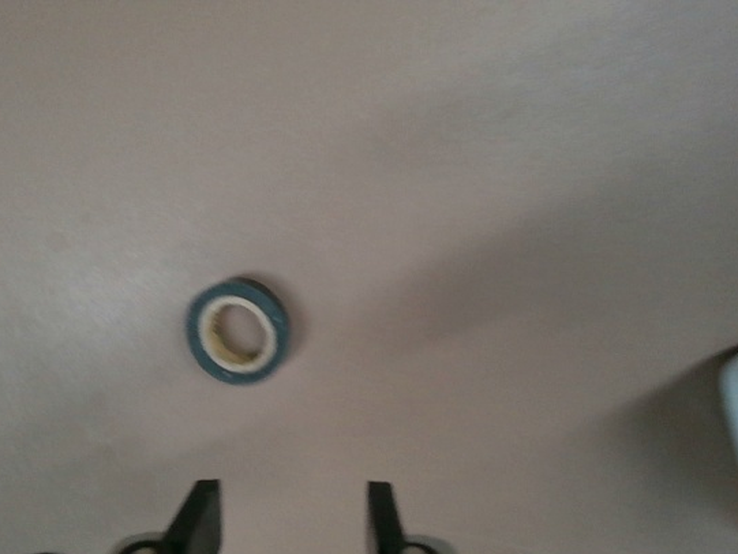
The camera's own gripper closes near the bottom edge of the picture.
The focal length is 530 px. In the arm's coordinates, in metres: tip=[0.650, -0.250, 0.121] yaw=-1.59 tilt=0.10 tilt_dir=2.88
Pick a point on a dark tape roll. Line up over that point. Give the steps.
Dark tape roll: pixel (233, 367)
Going straight down, the gripper lands at: (311, 403)
Offset right in the image ~ -0.038 m
Offset up in the image ~ 0.024 m
Image right, in the arm's axes = (cos(yaw), sin(yaw)) = (cos(-1.59), sin(-1.59)) = (-0.019, -1.000)
Image up, in the arm's axes = (-sin(yaw), cos(yaw)) = (1.000, -0.019)
Move = offset right * image right + offset up * image up = -0.038 * (-0.019, -1.000) + 0.024 * (1.000, -0.019) = (0.025, 0.038) m
Target = tip + move = (0.650, -0.250) + (0.025, 0.038) = (0.675, -0.212) m
Distance to move = sqrt(0.025**2 + 0.038**2) = 0.045 m
Lined up before moving (within 0.02 m)? 0.045 >= 0.02, so no
